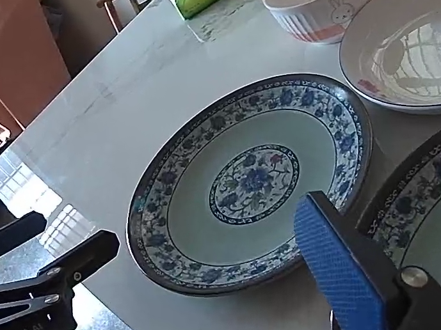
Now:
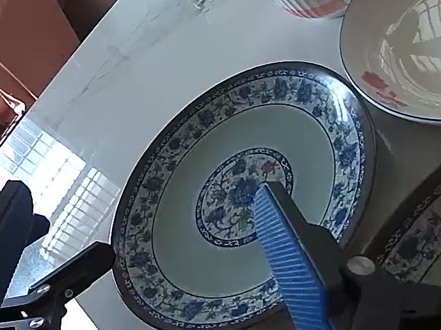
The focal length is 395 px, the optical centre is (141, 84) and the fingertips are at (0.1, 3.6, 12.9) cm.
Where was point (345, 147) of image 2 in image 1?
[345, 137]
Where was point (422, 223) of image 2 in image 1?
[413, 185]
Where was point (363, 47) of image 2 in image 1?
[358, 60]
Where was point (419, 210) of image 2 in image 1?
[410, 175]
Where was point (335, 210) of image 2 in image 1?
[338, 184]
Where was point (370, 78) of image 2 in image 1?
[364, 84]
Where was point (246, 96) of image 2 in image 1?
[255, 103]
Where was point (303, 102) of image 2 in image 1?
[306, 106]
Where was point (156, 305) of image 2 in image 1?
[176, 275]
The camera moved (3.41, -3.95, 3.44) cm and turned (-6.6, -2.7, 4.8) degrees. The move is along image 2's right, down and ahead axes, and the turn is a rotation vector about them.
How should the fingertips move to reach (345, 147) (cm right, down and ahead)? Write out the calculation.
Match in image 1: (345, 137)
Lens distortion: noticeable, but triangulation still works here
Without the rotation = (345, 137) rotated by (6.6, 2.7, -4.8) degrees = (370, 74)
Disparity in y = 74 - 147 = -73 px
Pixels from centre = 74 - 84 = -10 px
Depth = (focal length × move down - pixels from centre × move ahead) / disparity = (395 × (-3.95) - (-10) × 3.44) / (-73) = (-1560.25 - (-34.4)) / (-73) = -1525.85 / (-73) = 20.9 cm
Right of the camera ≈ 12.0 cm
Down from the camera ≈ 3.7 cm
From the fingertips = (right, down, depth) - fingertips = (12.0, 3.7, 20.9) - (0.1, 3.6, 12.9) = (11.9, 0.1, 8.0) cm
Between the fingers? no
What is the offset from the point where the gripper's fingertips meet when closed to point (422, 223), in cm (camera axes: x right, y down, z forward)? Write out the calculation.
Match in image 1: (413, 185)
Lens distortion: too large to triangulate
Depth by eye ≈ 13.5 cm
Right of the camera ≈ 12.6 cm
Down from the camera ≈ 6.2 cm
From the fingertips = (right, down, depth) - fingertips = (12.6, 6.2, 13.5) - (0.1, 3.6, 12.9) = (12.5, 2.6, 0.6) cm
Between the fingers? no
